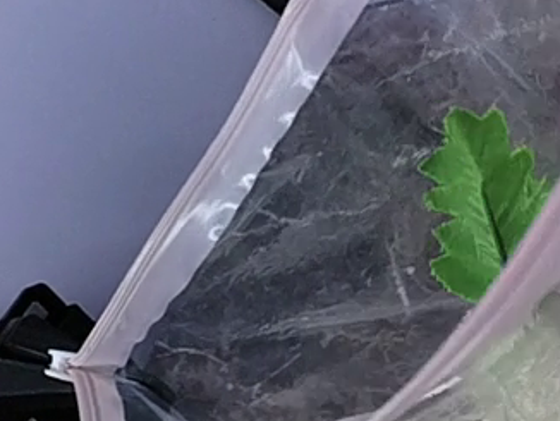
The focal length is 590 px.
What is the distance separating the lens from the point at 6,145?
0.663 meters

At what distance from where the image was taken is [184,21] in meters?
0.795

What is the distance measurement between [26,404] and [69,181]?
1.808ft

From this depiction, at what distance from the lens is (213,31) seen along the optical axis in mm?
821

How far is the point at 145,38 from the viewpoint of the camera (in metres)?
0.761

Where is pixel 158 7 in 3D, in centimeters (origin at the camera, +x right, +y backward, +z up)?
(-16.5, -77.1, 28.1)

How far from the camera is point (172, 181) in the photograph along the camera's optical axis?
79.1 cm

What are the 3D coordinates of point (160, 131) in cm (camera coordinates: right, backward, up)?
(-16.1, -77.9, 10.7)

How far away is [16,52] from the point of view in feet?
2.176

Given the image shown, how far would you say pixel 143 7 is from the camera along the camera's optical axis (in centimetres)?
75.7

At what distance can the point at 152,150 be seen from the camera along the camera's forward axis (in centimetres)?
77.4

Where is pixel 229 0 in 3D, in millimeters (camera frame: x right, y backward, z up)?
(-72, -834, 311)

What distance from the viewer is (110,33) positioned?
73.3 cm

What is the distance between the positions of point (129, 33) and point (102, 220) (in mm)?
254
